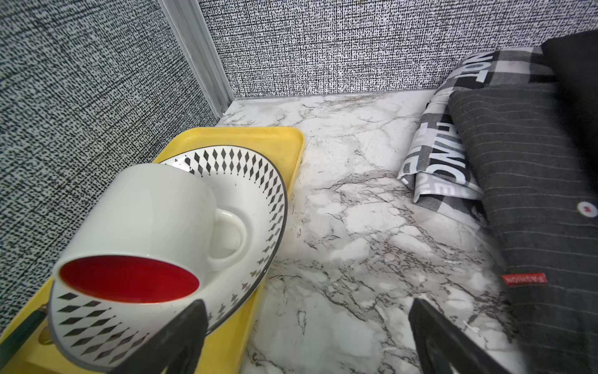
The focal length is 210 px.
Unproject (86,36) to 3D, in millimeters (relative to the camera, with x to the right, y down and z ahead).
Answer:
(-261, -172, 249)

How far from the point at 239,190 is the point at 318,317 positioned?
0.148 meters

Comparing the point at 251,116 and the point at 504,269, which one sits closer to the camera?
the point at 504,269

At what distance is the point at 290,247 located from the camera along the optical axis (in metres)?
0.195

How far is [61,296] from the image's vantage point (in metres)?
0.155

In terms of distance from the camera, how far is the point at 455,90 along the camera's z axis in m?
0.269

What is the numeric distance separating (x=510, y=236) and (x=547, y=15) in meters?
0.387

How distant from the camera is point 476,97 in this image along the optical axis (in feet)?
0.749

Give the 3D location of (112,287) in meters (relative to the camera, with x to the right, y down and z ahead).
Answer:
(-0.141, 0.067, 0.153)

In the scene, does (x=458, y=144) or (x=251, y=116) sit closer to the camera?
(x=458, y=144)

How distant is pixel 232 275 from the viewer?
0.607 feet

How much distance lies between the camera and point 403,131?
27.7 cm

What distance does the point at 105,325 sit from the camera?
0.151 m

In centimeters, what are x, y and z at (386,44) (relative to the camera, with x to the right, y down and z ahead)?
(14.3, -24.2, 36.9)

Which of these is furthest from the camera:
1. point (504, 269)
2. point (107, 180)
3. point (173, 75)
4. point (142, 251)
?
point (173, 75)

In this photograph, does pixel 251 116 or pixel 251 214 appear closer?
pixel 251 214

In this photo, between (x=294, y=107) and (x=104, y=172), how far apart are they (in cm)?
28.3

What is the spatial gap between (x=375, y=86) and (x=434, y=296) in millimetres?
358

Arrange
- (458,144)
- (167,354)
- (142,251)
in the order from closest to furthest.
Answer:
(167,354) → (142,251) → (458,144)

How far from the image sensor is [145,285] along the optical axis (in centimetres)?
16.5

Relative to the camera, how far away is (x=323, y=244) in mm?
193

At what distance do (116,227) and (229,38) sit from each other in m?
0.403

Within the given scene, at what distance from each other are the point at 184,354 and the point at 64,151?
0.295m
